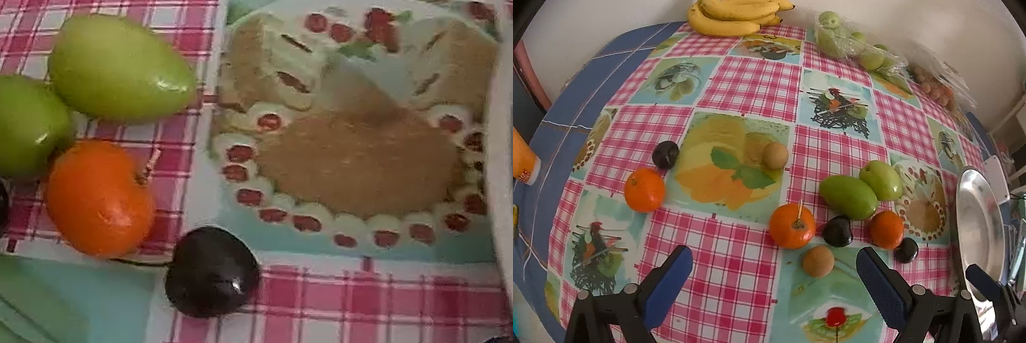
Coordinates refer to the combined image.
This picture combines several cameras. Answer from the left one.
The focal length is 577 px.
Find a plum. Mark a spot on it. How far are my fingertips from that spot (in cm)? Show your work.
Where the fingertips would meet: pixel (225, 334), depth ≈ 12.9 cm
Plum: pixel (212, 273), depth ≈ 16.5 cm
Forward = object depth − fingertip depth = 16.5 − 12.9 = 3.6 cm
Right of the fingertips ≈ -0.3 cm
Down from the fingertips ≈ -0.8 cm
Total distance = √(forward² + right² + down²) = √(3.6² + (-0.3)² + (-0.8)²) = 3.7 cm
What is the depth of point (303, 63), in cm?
21.5
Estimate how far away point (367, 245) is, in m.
0.18
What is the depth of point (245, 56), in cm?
22.0
